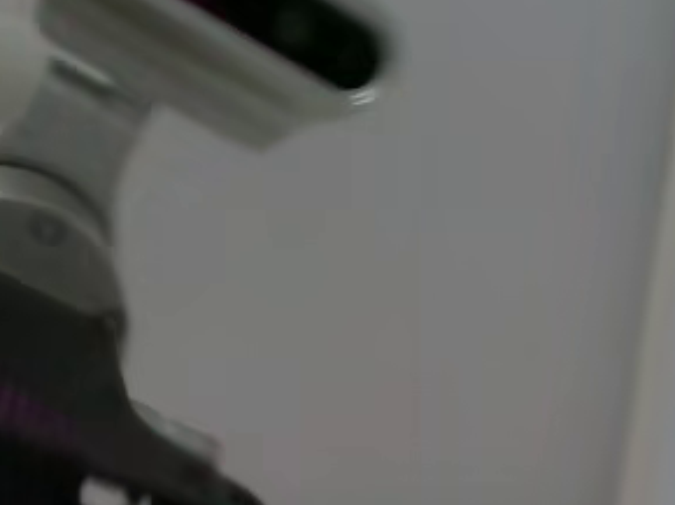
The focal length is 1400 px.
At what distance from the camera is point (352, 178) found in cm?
77.7

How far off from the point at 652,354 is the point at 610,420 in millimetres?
47

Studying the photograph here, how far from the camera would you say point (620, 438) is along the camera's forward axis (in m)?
0.854

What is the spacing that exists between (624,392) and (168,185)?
0.304 meters

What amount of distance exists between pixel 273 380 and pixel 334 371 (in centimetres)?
3.6

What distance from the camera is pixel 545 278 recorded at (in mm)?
823

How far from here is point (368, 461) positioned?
80.9 cm

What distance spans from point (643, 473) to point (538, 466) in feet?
0.199

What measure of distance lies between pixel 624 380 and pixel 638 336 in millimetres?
28

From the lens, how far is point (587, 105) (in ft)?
2.661

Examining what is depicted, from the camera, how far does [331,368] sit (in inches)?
31.20

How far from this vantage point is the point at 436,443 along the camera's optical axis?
0.820 m

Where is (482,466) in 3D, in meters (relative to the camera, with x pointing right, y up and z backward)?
(0.085, -0.126, -0.830)

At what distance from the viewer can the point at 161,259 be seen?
75.2cm

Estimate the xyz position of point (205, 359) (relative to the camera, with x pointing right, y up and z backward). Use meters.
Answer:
(-0.072, -0.059, -0.769)

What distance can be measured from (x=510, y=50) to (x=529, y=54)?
0.45 inches

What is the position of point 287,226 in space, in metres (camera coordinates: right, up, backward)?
(-0.027, 0.014, -0.771)

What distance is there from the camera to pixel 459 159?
79.4cm
